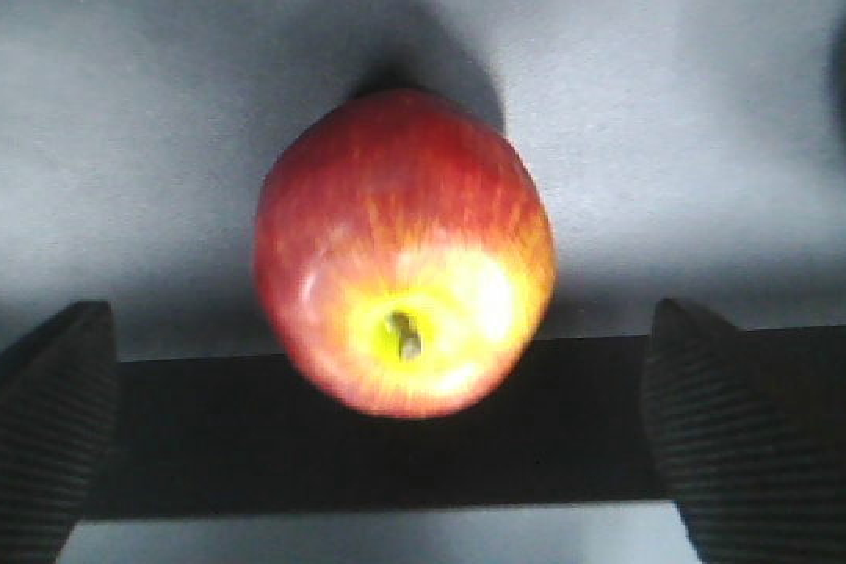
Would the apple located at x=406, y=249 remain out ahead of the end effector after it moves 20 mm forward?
Yes.

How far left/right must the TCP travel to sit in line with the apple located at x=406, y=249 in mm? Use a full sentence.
The off-center distance of the apple located at x=406, y=249 from the gripper centerline is 5 mm right.

